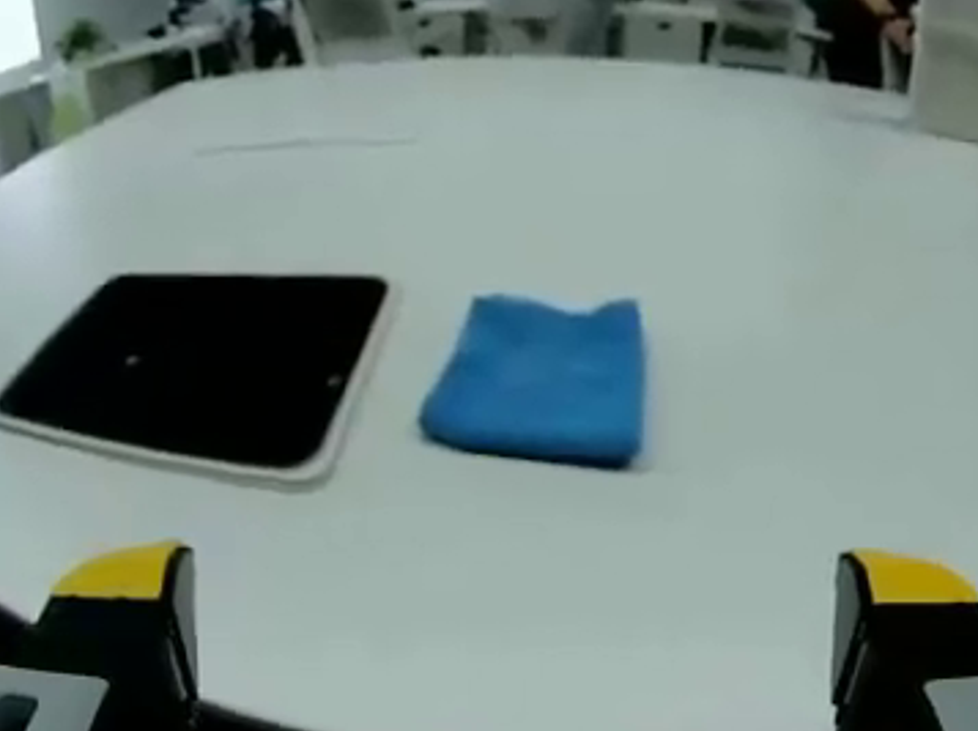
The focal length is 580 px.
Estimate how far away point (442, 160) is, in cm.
56.6
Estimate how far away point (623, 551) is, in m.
0.196
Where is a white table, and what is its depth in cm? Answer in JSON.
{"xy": [812, 450], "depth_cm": 22.9}
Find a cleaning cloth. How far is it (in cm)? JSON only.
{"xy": [535, 379], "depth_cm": 26.6}
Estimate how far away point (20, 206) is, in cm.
56.9
